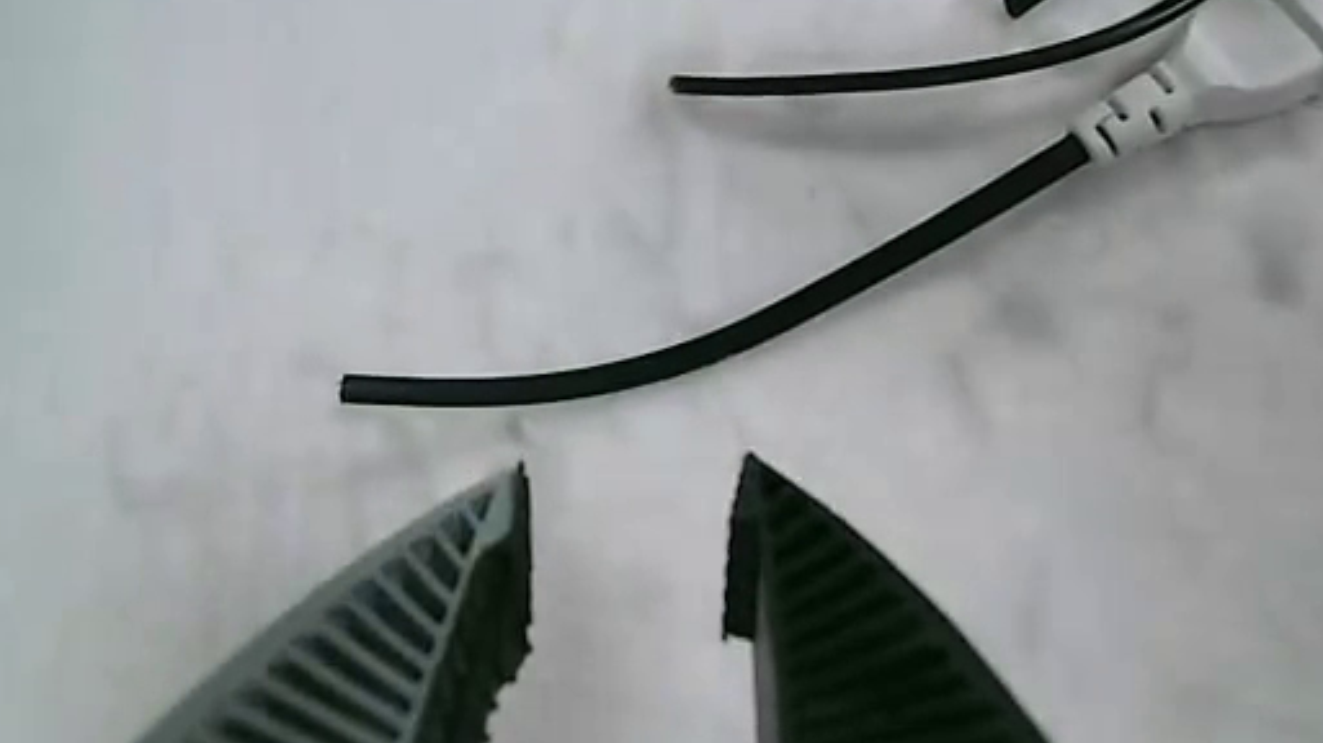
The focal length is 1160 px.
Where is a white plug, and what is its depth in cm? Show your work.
Pixel: (1264, 47)
Edges: (1202, 8), (1296, 107)
Apparent size = sqrt((1296 - 1202)^2 + (107 - 8)^2) = 137 px
True size: about 2.0 cm
Depth = focal length * true size / apparent size = 1160 * 2.0 / 137 = 16.9 cm
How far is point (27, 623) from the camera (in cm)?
22.1
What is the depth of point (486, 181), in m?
0.225
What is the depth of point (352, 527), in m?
0.205
